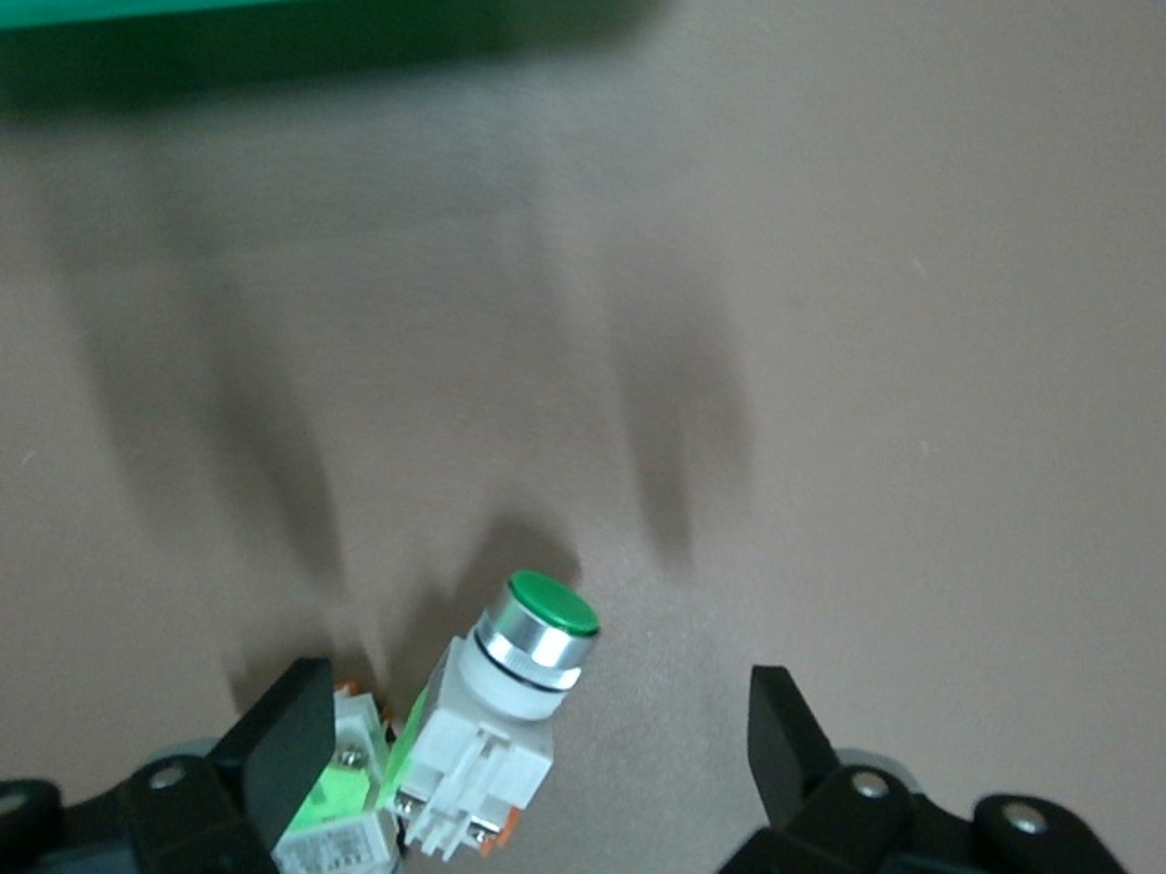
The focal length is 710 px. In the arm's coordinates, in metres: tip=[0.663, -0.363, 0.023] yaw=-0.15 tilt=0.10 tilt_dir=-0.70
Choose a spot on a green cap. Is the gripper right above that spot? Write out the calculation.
Green cap: pixel (556, 603)
Spot straight below the gripper: (544, 706)
Gap right in the picture ≈ 0.004 m
Gap up in the picture ≈ 0.023 m
Picture right, in the arm's axes = (cos(yaw), sin(yaw)) = (cos(-0.15), sin(-0.15)) = (0.989, -0.149)
Picture up, in the arm's axes = (-sin(yaw), cos(yaw)) = (0.149, 0.989)
Move = gap right · picture right + gap up · picture up = 0.004 · (0.989, -0.149) + 0.023 · (0.149, 0.989) = (0.007, 0.022) m
New position = tip + move = (0.663, -0.363) + (0.007, 0.022) = (0.670, -0.341) m
Length of the move = √(0.007² + 0.022²) = 0.023 m
Lined up (within 0.02 m)? 0.023 ≥ 0.02, so no
